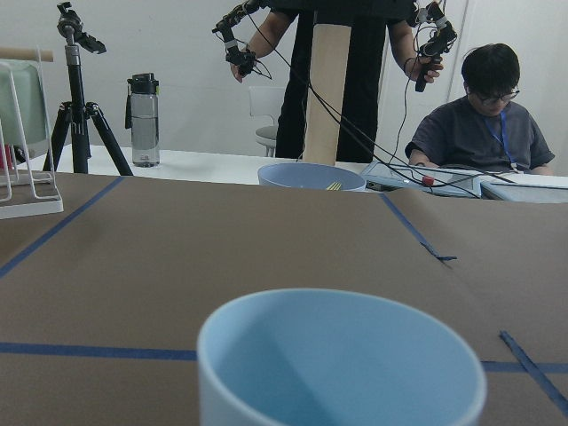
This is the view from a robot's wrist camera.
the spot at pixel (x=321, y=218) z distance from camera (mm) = 523
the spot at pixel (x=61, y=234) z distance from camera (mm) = 420
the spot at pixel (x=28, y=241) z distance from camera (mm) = 400
